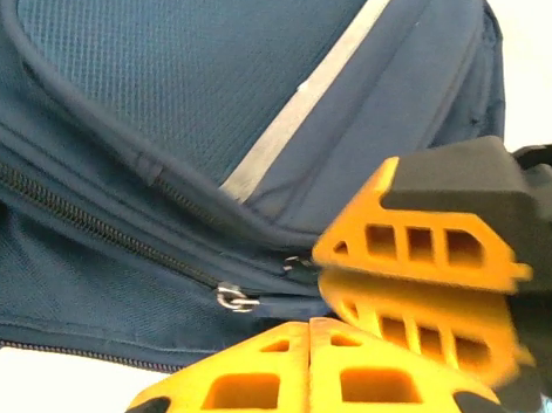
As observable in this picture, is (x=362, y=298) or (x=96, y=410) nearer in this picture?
(x=362, y=298)

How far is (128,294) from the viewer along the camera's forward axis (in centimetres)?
17.1

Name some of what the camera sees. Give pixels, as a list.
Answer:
- metal zip ring (237,298)

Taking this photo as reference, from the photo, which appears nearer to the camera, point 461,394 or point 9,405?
point 461,394

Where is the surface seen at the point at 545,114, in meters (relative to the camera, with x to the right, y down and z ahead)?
(0.261, -0.089, 0.423)

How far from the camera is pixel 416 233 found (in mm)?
110

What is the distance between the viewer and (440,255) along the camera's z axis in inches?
4.02

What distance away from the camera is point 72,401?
19.1cm

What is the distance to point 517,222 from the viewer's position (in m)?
0.09

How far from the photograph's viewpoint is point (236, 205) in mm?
140

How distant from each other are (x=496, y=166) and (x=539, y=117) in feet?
1.26

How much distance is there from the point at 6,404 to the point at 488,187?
18.6 centimetres

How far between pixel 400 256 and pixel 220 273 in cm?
6.6

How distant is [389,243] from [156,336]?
0.332 feet

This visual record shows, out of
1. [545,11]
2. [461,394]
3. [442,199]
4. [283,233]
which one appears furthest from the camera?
[545,11]

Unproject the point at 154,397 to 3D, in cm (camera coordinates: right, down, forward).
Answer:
(-1.7, 2.7, 6.7)

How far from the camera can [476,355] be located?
0.340 feet

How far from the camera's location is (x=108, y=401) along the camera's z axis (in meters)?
0.20
